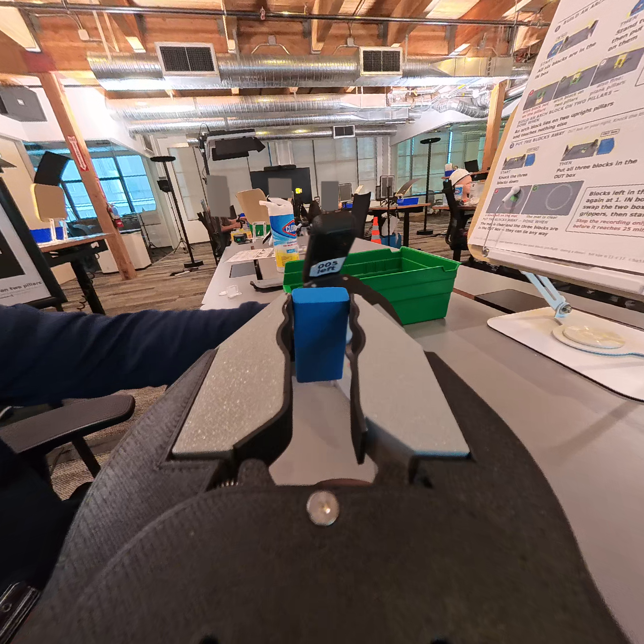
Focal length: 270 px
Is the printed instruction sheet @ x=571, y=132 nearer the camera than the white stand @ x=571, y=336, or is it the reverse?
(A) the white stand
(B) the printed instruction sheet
(B) the printed instruction sheet
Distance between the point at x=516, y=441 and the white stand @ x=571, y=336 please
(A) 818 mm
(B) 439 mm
(B) 439 mm
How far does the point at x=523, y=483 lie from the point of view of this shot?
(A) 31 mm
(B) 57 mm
(B) 57 mm
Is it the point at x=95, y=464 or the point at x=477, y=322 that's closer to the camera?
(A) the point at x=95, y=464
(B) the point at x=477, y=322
(B) the point at x=477, y=322
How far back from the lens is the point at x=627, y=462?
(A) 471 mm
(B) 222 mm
(B) 222 mm
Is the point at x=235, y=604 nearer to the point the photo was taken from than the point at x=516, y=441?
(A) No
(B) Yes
(B) Yes
